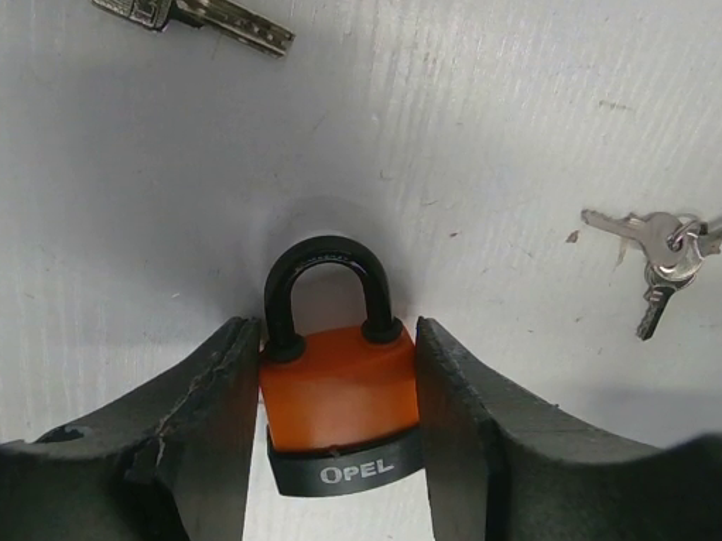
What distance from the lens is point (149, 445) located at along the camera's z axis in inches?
2.57

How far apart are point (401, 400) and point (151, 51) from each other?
102 millimetres

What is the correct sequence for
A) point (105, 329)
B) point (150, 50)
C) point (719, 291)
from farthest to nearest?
point (719, 291) → point (105, 329) → point (150, 50)

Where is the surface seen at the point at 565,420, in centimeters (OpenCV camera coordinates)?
(3.0, 2.2, 8.2)

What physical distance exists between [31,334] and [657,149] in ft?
0.560

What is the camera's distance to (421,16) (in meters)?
0.120

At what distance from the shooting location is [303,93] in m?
0.123

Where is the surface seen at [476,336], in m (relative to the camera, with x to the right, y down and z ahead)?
(0.034, 0.020, 0.168)

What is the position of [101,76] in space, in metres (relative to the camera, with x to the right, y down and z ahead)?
(-0.055, -0.041, 0.113)

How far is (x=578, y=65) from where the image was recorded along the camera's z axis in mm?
132

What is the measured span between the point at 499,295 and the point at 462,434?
0.079 meters

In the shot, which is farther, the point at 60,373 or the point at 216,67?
the point at 60,373

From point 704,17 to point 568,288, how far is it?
7.6 centimetres

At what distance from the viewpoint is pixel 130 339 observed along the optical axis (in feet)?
0.478

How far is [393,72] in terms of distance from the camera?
125mm

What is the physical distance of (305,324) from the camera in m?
0.153

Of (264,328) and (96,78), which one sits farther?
(264,328)

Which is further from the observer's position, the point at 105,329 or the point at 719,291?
the point at 719,291

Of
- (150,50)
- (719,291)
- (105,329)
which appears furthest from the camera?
(719,291)

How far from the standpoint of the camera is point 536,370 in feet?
0.588

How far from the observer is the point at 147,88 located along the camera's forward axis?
116mm

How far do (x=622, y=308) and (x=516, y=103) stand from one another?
0.078 meters
